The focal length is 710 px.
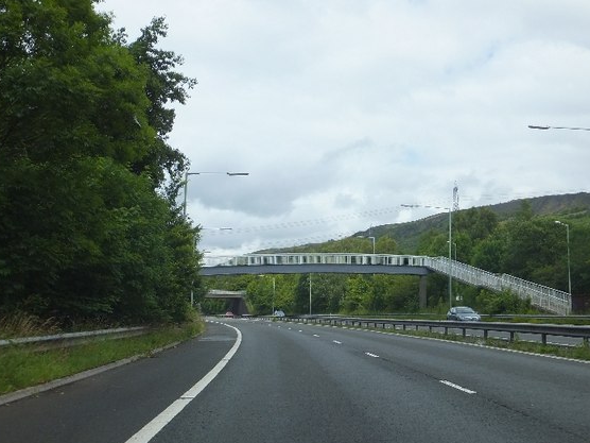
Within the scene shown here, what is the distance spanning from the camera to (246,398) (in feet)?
36.5

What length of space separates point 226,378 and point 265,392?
2501 millimetres

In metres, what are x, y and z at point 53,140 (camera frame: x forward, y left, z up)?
(13.21, 4.44, 1.48)

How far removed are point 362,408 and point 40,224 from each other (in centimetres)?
857

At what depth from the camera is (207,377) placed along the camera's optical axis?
14.5m

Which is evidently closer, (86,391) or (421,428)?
(421,428)

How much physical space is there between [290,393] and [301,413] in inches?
87.5

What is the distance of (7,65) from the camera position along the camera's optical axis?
12220 millimetres

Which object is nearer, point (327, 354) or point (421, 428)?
point (421, 428)

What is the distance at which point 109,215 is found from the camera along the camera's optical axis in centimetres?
1622

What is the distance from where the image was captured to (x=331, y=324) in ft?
213

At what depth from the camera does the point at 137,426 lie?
8.62 m

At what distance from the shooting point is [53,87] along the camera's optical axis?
11612 mm

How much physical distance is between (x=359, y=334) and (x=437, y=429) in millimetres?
30725

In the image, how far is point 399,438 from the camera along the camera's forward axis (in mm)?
7763

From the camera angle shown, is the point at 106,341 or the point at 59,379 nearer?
the point at 59,379

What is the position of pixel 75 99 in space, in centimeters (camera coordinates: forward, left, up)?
(1212, 370, 206)

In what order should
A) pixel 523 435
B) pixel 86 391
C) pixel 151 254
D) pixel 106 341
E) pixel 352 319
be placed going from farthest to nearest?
pixel 352 319, pixel 151 254, pixel 106 341, pixel 86 391, pixel 523 435

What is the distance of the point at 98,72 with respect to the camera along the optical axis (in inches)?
509

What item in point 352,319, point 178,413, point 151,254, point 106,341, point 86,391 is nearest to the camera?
point 178,413

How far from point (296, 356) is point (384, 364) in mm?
4103

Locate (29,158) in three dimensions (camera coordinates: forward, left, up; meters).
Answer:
(13.98, 5.17, 1.22)

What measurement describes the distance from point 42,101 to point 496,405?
28.4 ft
